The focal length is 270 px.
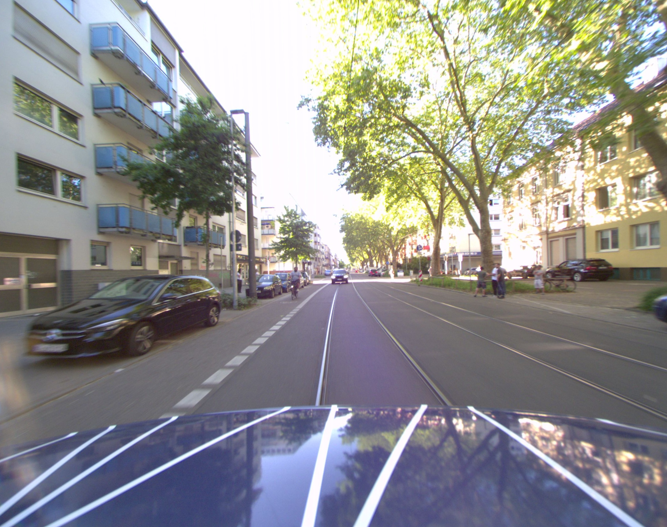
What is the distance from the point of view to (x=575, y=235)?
78.3ft

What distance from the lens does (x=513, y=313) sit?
934cm

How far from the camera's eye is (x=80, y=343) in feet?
14.1

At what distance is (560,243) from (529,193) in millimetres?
7162

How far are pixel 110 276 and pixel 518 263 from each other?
38363 mm

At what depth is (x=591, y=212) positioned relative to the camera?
2214cm

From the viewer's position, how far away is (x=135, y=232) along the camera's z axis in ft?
42.7

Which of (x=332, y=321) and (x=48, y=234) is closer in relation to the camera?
(x=332, y=321)

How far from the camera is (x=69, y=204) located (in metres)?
11.4

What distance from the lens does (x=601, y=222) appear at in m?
21.2

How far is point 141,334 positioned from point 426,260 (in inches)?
2536

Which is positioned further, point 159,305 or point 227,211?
point 227,211

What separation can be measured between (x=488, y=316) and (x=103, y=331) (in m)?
9.91

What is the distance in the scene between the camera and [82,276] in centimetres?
1161

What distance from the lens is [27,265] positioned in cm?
1008

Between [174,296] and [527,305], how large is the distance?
13.0 meters

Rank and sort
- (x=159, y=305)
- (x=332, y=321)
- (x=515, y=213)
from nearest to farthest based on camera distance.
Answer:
(x=159, y=305), (x=332, y=321), (x=515, y=213)

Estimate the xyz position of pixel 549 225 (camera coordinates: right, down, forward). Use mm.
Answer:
(21884, -3790, 26972)

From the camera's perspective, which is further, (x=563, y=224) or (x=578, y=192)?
(x=563, y=224)

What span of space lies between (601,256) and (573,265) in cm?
248

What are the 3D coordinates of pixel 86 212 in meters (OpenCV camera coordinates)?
(-11.05, -2.26, 12.00)

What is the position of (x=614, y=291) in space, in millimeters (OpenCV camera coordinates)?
(14362, 1451, 13450)

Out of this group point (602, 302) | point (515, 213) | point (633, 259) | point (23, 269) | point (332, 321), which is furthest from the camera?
point (515, 213)
